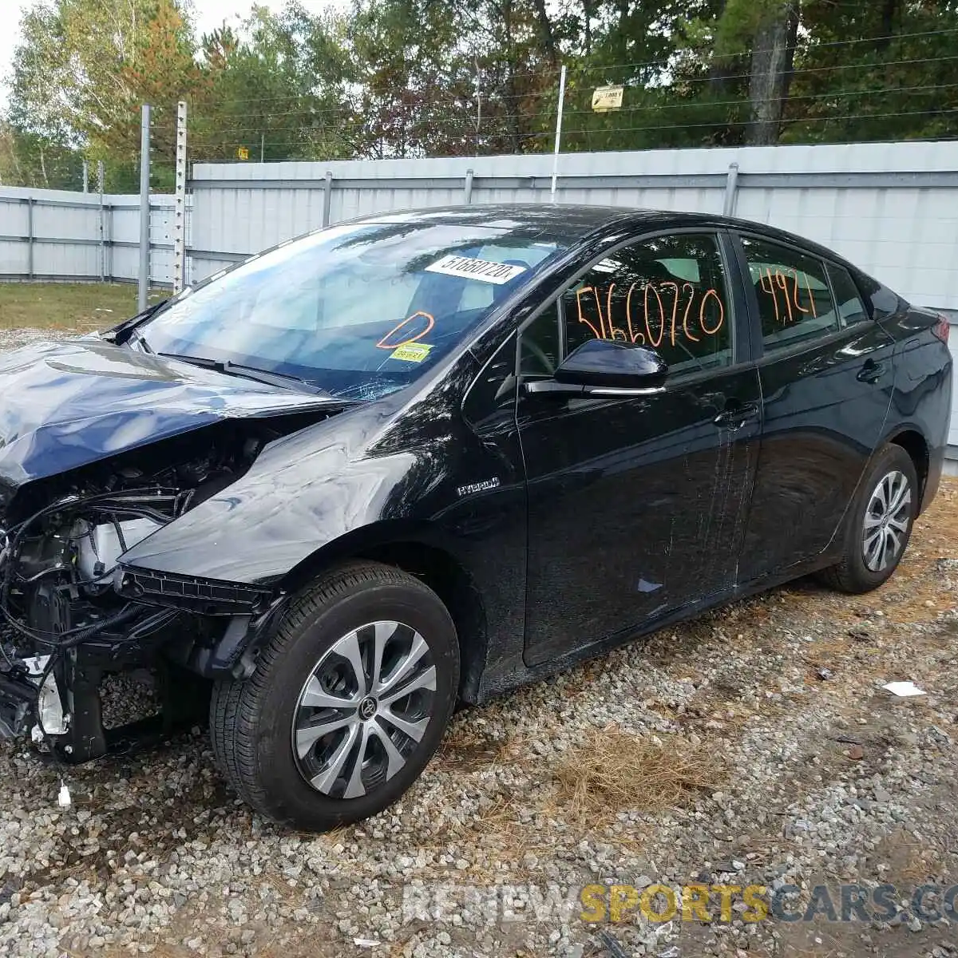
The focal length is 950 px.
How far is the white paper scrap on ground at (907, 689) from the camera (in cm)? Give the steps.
Edges: (885, 689), (921, 689)
True size ≈ 14.4 cm
Apparent size = 921 − 885 = 36 px
Distance = focal length × true size ÷ apparent size = 950 × 14.4 ÷ 36 = 380.0 cm
